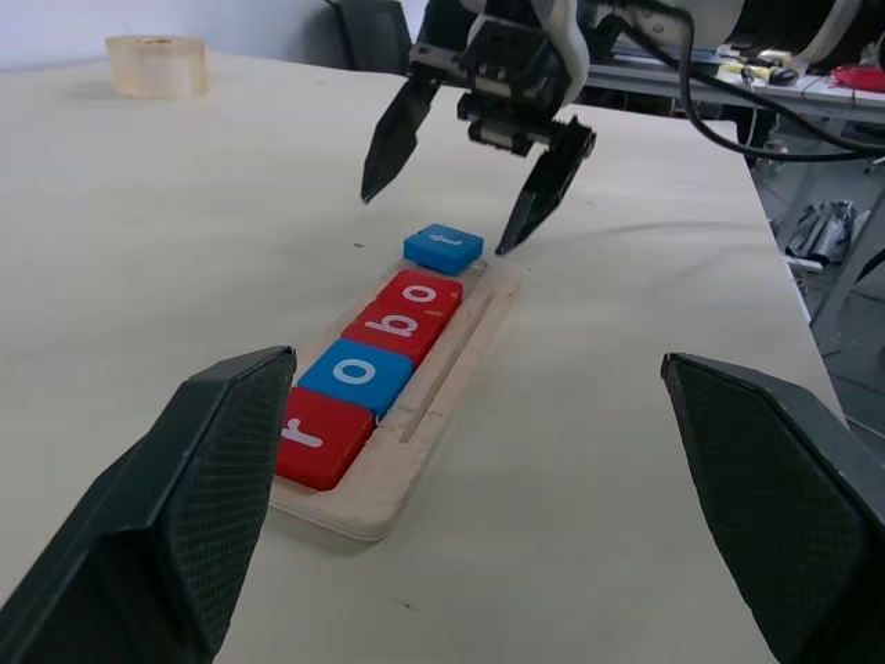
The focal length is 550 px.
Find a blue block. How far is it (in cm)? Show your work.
Pixel: (440, 248)
Endpoints: (406, 238), (475, 259)
Size in the image = sqrt((475 - 406)**2 + (259 - 238)**2) = 72 px
Physical size ~ 3.9 cm
Depth = focal length * physical size / size in the image = 550 * 3.9 / 72 = 29.8 cm
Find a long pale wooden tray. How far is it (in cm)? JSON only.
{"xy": [367, 501], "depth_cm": 16.1}
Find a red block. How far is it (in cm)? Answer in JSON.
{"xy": [327, 429], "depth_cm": 17.3}
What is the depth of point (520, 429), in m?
0.206
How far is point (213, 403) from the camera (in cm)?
7.1
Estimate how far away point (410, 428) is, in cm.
18.7
